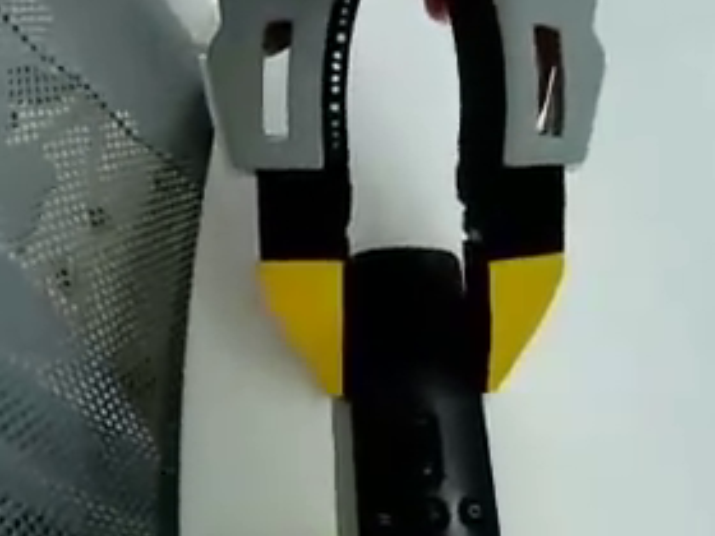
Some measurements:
depth to pixel (586, 534) (millimetres)	132
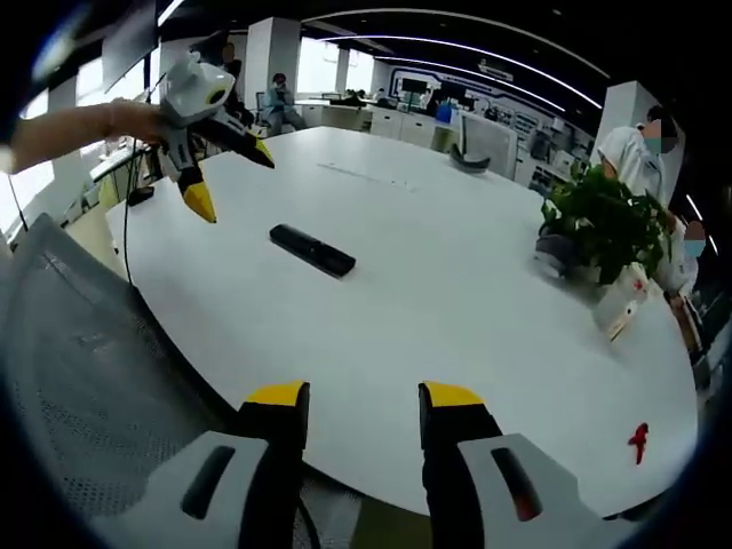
depth to pixel (332, 388) (millimetres)	216
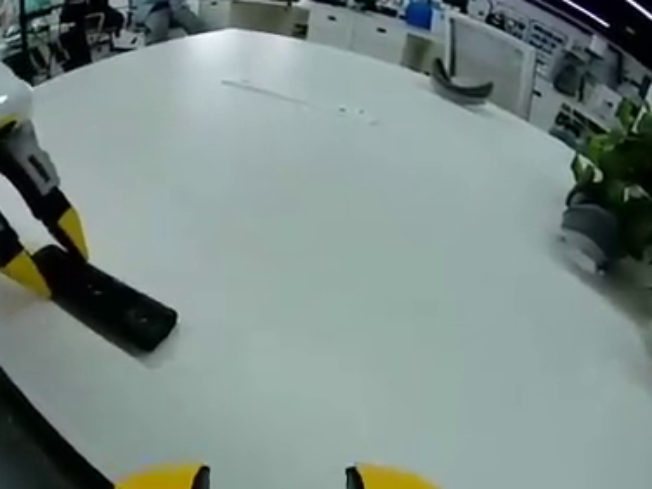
depth to pixel (502, 167) (millimetres)	581
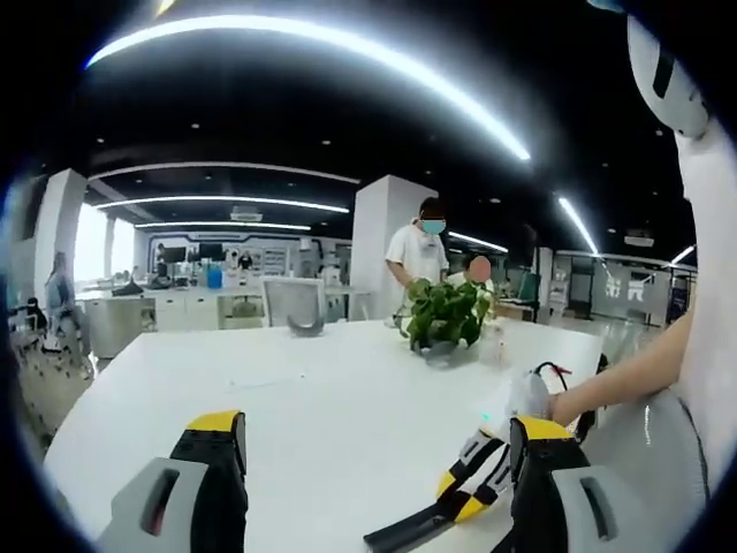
depth to pixel (244, 174) (millimetres)	3082
